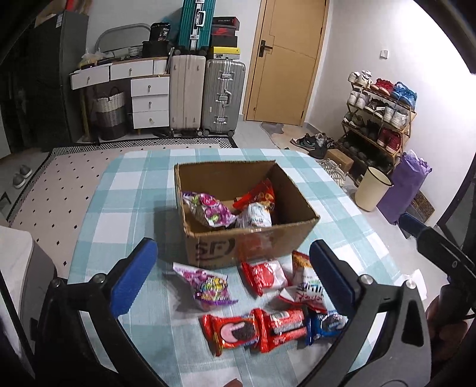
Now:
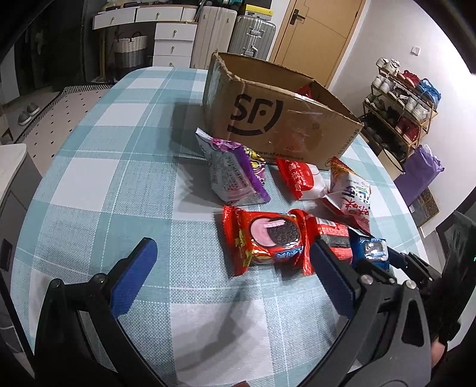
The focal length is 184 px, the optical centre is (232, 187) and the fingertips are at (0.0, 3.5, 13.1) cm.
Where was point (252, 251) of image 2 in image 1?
[222, 345]
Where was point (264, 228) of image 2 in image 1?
[230, 331]
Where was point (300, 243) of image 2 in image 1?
[256, 336]
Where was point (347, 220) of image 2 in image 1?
[304, 304]
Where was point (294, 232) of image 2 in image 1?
[251, 331]
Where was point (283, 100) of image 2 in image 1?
[234, 237]
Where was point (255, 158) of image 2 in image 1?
[219, 283]
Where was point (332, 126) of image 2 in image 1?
[286, 232]
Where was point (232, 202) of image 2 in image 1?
[209, 310]
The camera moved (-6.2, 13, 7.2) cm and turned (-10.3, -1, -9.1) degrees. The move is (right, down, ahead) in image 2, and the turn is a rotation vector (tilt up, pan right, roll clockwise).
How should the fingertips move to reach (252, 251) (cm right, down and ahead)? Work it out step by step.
In image 1: (222, 345)
Lens distortion: too large to triangulate
Estimated depth ≈ 15.8 cm
Right of the camera ≈ 1.7 cm
Down from the camera ≈ 5.8 cm
Offset = (right, down, depth) - fingertips = (1.7, 5.8, 15.8) - (0.0, 3.5, 13.1) = (1.7, 2.3, 2.7) cm
Would the fingertips close on that exact spot? no
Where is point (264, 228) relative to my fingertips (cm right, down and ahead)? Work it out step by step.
In image 1: (230, 331)
Lens distortion: too large to triangulate
Estimated depth ≈ 17.5 cm
Right of the camera = (x - centre x) * depth / focal length = (264 - 232) * 17.5 / 184 = 3.0 cm
Down from the camera = (y - centre y) * depth / focal length = (228 - 187) * 17.5 / 184 = 3.9 cm
Offset = (right, down, depth) - fingertips = (3.0, 3.9, 17.5) - (0.0, 3.5, 13.1) = (3.0, 0.4, 4.4) cm
Would the fingertips close on that exact spot? no
